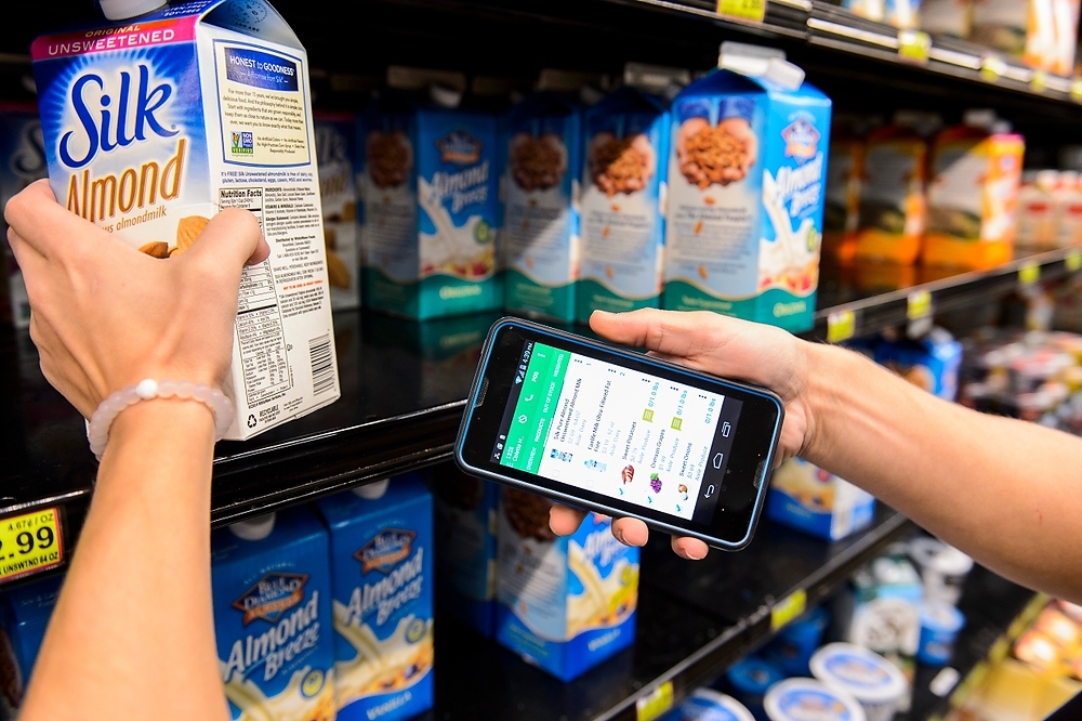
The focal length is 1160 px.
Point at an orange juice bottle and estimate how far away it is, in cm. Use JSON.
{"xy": [974, 193], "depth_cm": 148.5}
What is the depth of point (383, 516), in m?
0.920
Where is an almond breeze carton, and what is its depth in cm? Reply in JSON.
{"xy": [748, 193], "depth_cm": 97.5}
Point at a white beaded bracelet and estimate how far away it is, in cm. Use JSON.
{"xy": [156, 392], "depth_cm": 63.7}
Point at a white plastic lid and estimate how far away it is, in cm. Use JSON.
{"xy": [810, 702], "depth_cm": 123.9}
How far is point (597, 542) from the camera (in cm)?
106.8
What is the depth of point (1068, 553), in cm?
93.6
